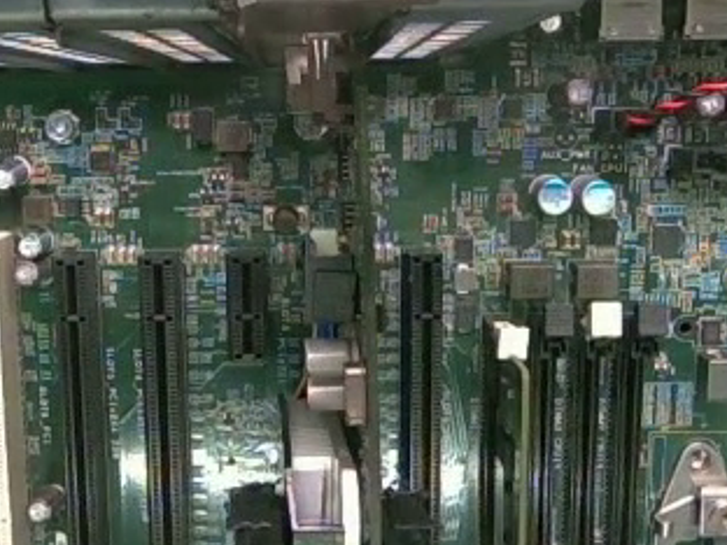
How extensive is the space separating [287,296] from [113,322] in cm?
4.3

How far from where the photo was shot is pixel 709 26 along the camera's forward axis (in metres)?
0.197

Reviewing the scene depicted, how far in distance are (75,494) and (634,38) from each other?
0.548 feet

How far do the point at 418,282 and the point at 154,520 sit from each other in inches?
3.45

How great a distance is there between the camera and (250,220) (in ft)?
0.706

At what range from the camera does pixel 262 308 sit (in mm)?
214

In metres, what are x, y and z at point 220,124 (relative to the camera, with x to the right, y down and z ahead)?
(-0.033, -0.034, 0.209)

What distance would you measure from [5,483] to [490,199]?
0.131 metres

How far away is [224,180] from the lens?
213 mm

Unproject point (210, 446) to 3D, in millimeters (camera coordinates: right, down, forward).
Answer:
(-37, 42, 224)

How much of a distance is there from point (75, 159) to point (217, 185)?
0.112ft

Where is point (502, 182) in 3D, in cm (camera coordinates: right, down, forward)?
(3.2, -2.1, 21.7)

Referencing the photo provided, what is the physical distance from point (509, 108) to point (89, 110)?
0.320 ft

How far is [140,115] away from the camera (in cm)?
21.0

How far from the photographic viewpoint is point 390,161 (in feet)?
0.703

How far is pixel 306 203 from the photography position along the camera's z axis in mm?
215

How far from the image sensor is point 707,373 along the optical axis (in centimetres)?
22.2

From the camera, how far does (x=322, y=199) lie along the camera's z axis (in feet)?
0.706
